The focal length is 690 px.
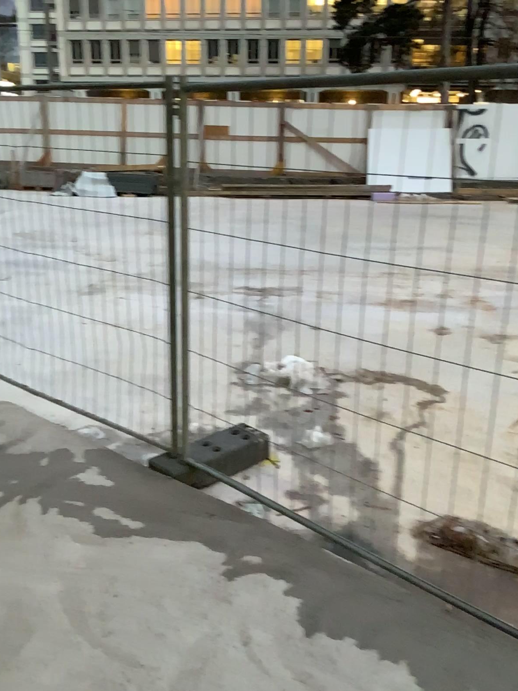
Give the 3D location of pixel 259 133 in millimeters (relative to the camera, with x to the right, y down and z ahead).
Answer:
(1, -860, 2818)

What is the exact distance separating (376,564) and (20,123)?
9.87ft

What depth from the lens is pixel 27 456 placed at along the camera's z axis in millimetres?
3703

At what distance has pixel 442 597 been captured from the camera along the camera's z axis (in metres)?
2.47

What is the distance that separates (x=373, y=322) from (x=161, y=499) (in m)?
1.38

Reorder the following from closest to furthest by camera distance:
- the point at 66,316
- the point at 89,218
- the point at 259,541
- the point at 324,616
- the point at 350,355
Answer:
the point at 324,616
the point at 350,355
the point at 259,541
the point at 89,218
the point at 66,316

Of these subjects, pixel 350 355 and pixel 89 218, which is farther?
pixel 89 218

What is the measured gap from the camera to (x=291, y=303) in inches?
111

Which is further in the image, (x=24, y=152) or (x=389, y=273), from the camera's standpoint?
(x=24, y=152)

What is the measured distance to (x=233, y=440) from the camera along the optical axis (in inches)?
134

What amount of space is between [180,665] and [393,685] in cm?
64

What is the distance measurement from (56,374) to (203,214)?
169 cm

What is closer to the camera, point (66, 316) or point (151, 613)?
point (151, 613)

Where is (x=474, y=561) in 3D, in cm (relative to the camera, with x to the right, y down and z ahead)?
(91, 91, 293)

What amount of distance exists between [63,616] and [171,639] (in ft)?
1.31

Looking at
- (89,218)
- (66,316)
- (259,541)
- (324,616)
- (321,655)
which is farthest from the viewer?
(66,316)

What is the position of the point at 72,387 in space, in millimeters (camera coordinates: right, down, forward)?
(-1123, 256, 4184)

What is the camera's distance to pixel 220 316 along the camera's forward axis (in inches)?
125

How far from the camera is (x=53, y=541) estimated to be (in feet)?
9.36

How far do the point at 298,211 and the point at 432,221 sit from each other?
24.0 inches

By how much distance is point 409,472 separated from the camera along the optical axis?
3.75 m

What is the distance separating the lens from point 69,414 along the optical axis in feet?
14.0

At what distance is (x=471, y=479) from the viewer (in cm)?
362
